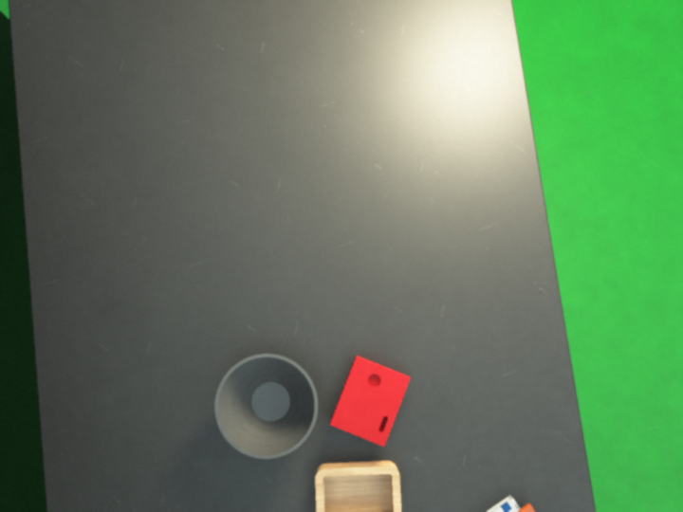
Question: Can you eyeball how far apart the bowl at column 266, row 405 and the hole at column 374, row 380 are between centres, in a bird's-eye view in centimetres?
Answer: Around 11.6 centimetres

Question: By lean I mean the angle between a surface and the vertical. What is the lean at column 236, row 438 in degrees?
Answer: Around 25°

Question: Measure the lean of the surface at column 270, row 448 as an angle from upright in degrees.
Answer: Around 25°

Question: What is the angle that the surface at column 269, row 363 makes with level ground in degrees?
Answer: Around 61°

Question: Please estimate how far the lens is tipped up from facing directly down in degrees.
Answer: Around 7°

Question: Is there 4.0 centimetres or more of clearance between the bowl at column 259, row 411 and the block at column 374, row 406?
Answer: No

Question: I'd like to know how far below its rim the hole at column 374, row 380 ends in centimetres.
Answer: Around 0.5 centimetres

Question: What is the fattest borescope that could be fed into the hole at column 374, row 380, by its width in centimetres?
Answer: Around 1.4 centimetres

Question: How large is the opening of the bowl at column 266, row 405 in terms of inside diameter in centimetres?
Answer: Around 10.0 centimetres

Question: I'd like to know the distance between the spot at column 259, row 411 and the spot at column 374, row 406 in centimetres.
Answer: Around 12.9 centimetres

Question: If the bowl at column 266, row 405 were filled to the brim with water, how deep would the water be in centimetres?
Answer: Around 4.7 centimetres

